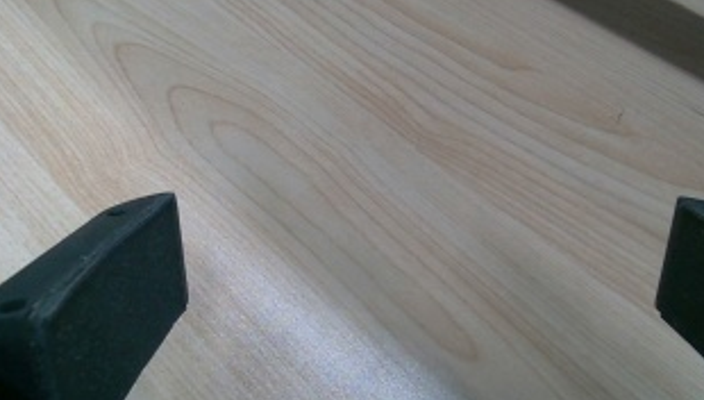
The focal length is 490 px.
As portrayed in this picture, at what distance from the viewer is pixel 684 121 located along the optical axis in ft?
0.967

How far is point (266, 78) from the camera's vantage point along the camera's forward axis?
0.842ft

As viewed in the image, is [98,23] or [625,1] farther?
[625,1]

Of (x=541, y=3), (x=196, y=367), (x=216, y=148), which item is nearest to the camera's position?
(x=196, y=367)

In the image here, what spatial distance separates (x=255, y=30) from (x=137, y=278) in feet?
0.758

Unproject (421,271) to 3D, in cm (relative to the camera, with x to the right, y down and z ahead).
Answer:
(2.8, 2.9, 19.8)

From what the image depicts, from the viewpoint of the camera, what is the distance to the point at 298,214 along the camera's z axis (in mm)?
207

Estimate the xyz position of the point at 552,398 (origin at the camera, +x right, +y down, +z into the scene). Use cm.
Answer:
(7.1, 7.0, 17.4)

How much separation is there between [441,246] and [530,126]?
0.105 meters

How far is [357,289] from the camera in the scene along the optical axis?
0.621ft

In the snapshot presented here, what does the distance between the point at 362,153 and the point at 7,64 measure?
170 mm

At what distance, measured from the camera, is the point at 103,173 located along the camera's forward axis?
8.02 inches

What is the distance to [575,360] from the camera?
0.184m

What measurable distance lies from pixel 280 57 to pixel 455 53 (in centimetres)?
10.9

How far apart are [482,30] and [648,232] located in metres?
0.168

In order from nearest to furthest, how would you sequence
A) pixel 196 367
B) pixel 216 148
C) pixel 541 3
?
pixel 196 367
pixel 216 148
pixel 541 3

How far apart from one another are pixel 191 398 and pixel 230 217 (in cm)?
7.0

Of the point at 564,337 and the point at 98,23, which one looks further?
the point at 98,23

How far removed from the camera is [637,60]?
33.2 centimetres

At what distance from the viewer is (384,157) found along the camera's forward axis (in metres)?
0.234

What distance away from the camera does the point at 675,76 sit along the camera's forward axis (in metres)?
0.327

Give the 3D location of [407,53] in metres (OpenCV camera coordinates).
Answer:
(0.034, -0.088, 0.292)
